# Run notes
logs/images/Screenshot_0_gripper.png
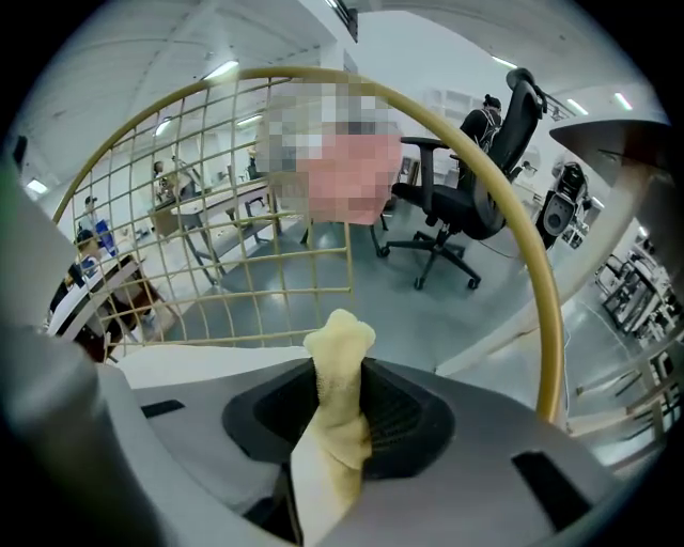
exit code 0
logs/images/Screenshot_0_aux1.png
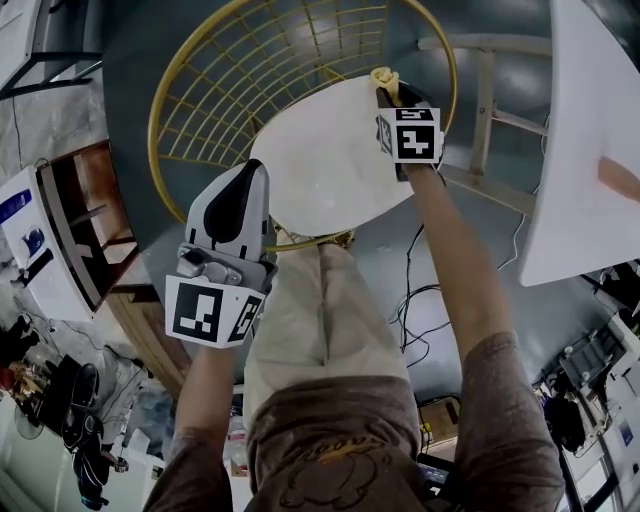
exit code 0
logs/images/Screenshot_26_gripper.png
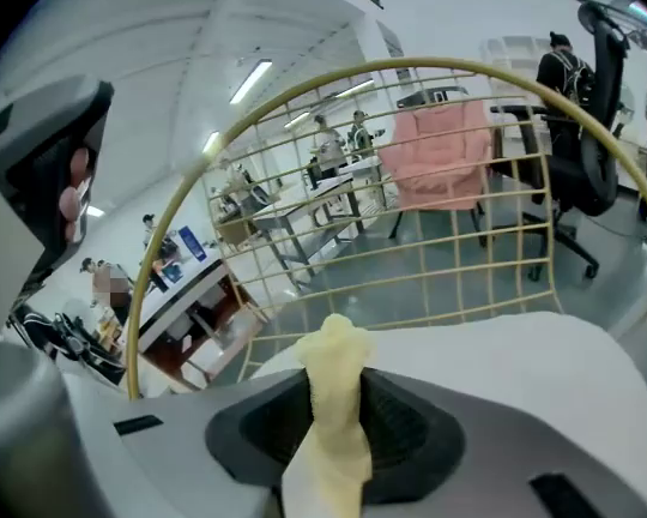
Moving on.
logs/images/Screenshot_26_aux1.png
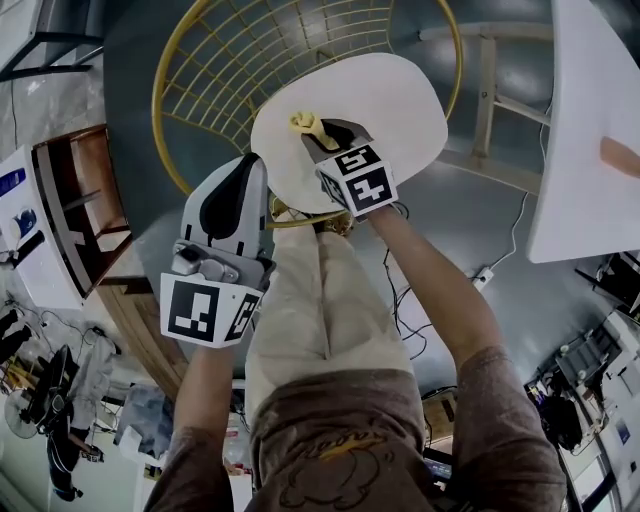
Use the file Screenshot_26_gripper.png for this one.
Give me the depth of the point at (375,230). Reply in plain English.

I'd say 146.9 cm.

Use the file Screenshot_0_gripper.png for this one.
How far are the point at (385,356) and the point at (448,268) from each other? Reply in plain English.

Roughly 76.7 cm.

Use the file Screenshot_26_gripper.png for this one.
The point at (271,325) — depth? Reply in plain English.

93.6 cm, roughly.

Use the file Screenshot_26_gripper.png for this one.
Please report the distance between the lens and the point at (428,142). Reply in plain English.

About 106.3 cm from the camera.

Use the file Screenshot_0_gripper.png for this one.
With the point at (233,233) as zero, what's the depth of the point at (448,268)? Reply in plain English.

Looks like -16.8 cm.

